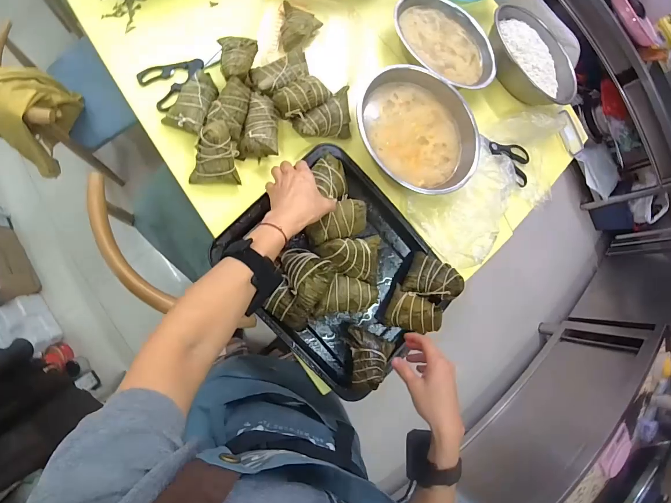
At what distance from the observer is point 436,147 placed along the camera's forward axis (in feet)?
2.078

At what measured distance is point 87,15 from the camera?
48.5 centimetres

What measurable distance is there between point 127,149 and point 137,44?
0.746 m

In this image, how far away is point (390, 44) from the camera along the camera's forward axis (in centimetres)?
65.1

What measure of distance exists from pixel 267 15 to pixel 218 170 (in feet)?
1.158

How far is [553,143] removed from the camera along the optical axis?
780mm

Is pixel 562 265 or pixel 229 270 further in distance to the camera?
pixel 562 265

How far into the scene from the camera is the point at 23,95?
48.9 cm

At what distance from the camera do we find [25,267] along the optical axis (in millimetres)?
1006

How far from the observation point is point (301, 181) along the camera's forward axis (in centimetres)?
47.1

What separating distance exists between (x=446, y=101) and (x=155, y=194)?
76.4 centimetres

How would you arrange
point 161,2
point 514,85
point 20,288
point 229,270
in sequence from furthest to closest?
point 20,288 > point 514,85 > point 161,2 > point 229,270

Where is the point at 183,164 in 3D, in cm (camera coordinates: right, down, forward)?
(-24.0, -14.2, 52.2)

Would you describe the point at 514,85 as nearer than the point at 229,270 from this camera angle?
No

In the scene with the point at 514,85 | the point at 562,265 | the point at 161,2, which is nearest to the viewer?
the point at 161,2

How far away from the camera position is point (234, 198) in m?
0.553

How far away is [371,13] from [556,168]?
56.4 centimetres

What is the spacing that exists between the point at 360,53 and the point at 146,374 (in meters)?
0.654

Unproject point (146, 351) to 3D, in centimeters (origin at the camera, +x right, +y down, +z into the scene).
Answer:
(-15.5, 8.7, 26.2)

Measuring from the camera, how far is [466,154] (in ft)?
2.087

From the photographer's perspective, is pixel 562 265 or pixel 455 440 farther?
pixel 562 265

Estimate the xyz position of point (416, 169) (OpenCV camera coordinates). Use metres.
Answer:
(0.142, -0.137, 0.591)

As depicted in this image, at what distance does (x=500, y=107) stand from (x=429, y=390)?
67.8 cm
